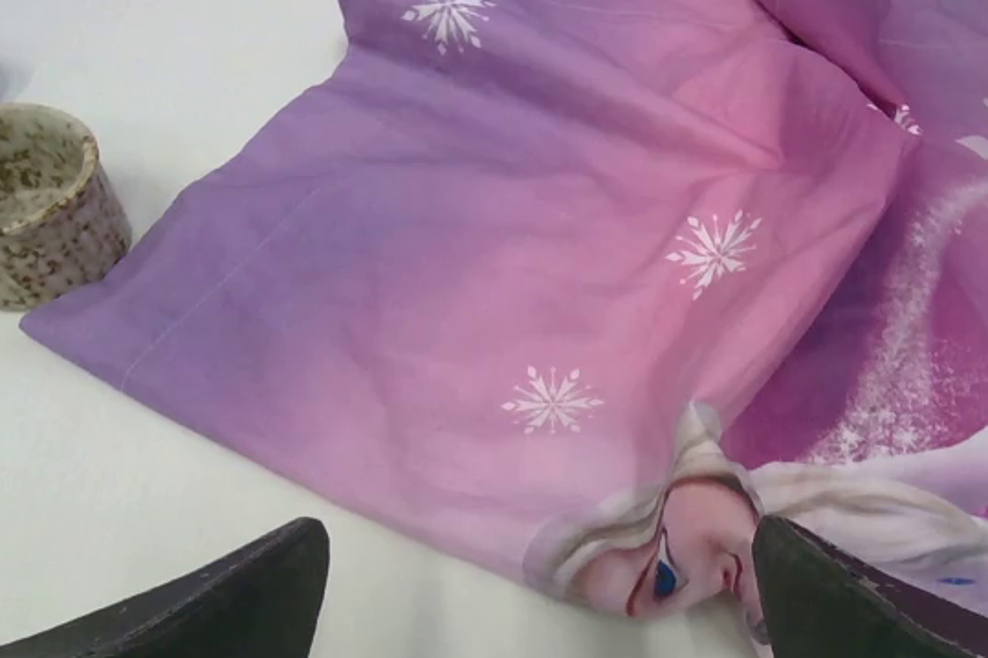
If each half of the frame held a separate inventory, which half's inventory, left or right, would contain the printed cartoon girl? right
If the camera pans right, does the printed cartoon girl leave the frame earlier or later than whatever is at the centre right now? later
